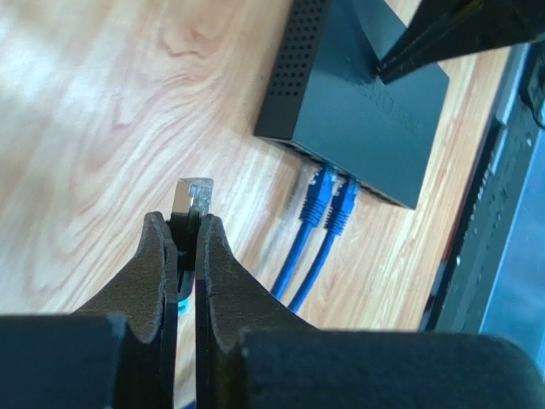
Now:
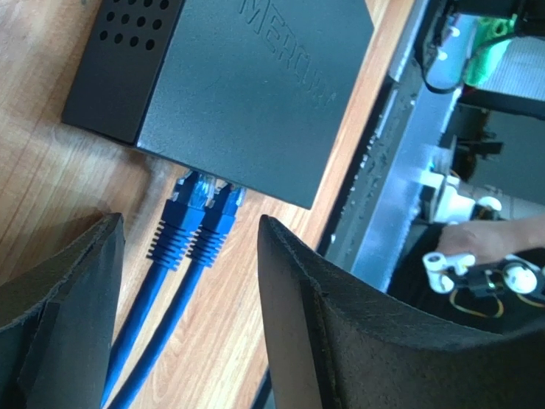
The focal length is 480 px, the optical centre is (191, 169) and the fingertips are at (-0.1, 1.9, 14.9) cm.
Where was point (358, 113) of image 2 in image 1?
[462, 150]
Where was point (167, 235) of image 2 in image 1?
[310, 203]
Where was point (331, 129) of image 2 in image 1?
[422, 150]
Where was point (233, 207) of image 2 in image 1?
[352, 195]
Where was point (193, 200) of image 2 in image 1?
[324, 183]
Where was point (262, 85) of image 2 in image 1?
[362, 113]
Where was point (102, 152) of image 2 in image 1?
[272, 154]
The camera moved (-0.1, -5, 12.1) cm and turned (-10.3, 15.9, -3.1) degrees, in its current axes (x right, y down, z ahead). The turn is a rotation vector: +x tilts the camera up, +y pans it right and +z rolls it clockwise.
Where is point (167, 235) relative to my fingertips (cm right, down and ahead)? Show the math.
Match in image 1: (310, 203)
Lens distortion: small
Corrected for the turn = (310, 203) rotated by (10.3, -15.9, 3.1) degrees = (175, 119)
Disparity in y = 119 - 235 = -116 px
Pixels from centre = 119 - 169 = -50 px
Depth = (focal length * move down - pixels from centre * move ahead) / disparity = (480 * (-5) - (-50) * 12.1) / (-116) = (-2400 - (-605)) / (-116) = -1795 / (-116) = 15.5 cm
Right of the camera = (x - centre x) * depth / focal length = (167 - 191) * 15.5 / 480 = -0.8 cm
Down from the camera = (y - centre y) * depth / focal length = (235 - 169) * 15.5 / 480 = 2.1 cm
From the fingertips = (right, down, depth) - fingertips = (-0.8, 2.1, 15.5) - (-0.1, 1.9, 14.9) = (-0.7, 0.2, 0.6) cm
If I closed now, would that point be between the fingertips? yes
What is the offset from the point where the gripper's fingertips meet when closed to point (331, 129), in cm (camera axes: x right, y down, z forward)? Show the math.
Match in image 1: (422, 150)
Lens distortion: small
Corrected for the turn = (422, 150) rotated by (10.3, -15.9, 3.1) degrees = (279, 75)
Disparity in y = 75 - 129 = -54 px
Pixels from centre = 75 - 169 = -94 px
Depth = (focal length * move down - pixels from centre * move ahead) / disparity = (480 * (-5) - (-94) * 12.1) / (-54) = (-2400 - (-1137.4)) / (-54) = -1262.6 / (-54) = 23.4 cm
Right of the camera = (x - centre x) * depth / focal length = (331 - 191) * 23.4 / 480 = 6.8 cm
Down from the camera = (y - centre y) * depth / focal length = (129 - 169) * 23.4 / 480 = -1.9 cm
From the fingertips = (right, down, depth) - fingertips = (6.8, -1.9, 23.4) - (-0.1, 1.9, 14.9) = (6.9, -3.8, 8.5) cm
If I closed now, would that point be between the fingertips? no
